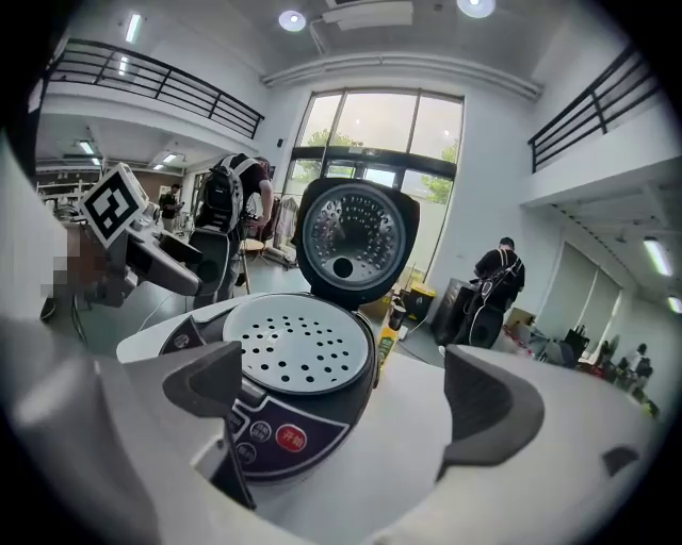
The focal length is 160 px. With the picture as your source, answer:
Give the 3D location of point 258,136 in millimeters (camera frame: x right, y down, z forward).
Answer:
(-2221, -3561, 3274)

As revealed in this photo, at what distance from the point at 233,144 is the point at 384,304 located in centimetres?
466.6

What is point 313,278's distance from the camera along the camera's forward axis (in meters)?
0.385

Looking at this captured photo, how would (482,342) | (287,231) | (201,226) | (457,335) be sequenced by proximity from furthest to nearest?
(287,231) > (457,335) > (482,342) > (201,226)

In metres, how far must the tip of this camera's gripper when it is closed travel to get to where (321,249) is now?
0.289

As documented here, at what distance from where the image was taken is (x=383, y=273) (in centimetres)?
33.3

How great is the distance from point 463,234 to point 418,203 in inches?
103.99

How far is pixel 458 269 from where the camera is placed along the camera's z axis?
89.28 inches

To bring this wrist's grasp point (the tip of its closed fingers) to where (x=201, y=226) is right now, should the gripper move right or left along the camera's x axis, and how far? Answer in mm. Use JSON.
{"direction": "left", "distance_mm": 995}

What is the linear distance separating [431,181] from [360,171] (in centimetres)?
134.6

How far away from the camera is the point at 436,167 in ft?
7.655

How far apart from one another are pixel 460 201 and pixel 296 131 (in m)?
3.884

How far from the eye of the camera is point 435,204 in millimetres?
2503

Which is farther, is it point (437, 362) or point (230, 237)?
point (437, 362)

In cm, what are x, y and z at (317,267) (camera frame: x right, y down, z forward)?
(-5.9, -0.5, 38.3)

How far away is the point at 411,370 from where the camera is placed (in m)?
0.447

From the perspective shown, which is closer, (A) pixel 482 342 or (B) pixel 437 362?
(A) pixel 482 342

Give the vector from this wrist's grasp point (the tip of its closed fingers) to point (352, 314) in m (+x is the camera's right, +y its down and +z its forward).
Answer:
(0.029, 0.040, 0.220)

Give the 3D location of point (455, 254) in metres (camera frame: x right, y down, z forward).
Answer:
(1.826, -0.241, 2.264)

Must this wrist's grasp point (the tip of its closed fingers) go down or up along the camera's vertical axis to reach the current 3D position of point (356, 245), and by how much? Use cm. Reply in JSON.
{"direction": "up", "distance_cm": 10.7}

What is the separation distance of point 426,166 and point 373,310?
105.15 inches

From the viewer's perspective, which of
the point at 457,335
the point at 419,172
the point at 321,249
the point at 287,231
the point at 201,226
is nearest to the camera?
the point at 321,249

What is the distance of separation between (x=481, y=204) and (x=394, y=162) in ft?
5.512

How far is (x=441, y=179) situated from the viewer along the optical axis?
238.4 cm

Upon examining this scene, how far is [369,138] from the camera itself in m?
2.686

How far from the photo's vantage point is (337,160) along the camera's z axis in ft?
9.769

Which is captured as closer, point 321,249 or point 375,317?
point 321,249
